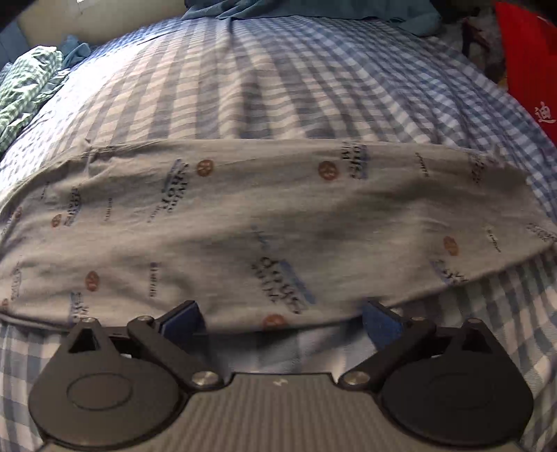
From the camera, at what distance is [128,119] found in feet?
0.93

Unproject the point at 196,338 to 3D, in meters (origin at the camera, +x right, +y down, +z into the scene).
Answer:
(-0.055, 0.063, 0.154)

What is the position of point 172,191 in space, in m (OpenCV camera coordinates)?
(-0.086, -0.040, 0.188)

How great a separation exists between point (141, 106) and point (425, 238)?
38.9 cm

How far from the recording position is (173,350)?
0.07 m

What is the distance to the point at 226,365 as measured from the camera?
0.479 feet

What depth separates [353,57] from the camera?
345 mm

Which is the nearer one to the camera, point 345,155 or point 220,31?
point 345,155

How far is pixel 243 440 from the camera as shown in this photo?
35mm

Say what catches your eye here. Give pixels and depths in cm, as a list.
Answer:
- sheet (278,80): 30.8 cm

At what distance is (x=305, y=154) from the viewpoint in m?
0.19

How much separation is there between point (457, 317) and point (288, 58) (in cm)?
43.1

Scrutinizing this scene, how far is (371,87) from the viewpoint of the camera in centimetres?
30.1

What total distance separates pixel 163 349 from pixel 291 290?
10.8 centimetres

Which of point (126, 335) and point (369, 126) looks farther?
point (369, 126)

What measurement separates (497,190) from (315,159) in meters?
0.22

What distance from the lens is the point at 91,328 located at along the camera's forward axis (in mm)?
69

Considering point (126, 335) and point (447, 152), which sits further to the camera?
point (447, 152)
